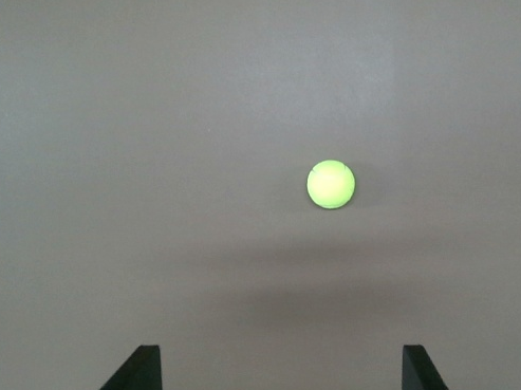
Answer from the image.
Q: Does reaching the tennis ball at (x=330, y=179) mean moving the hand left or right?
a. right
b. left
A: a. right
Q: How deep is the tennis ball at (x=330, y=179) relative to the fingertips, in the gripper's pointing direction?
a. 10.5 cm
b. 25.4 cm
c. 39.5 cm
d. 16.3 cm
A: c. 39.5 cm
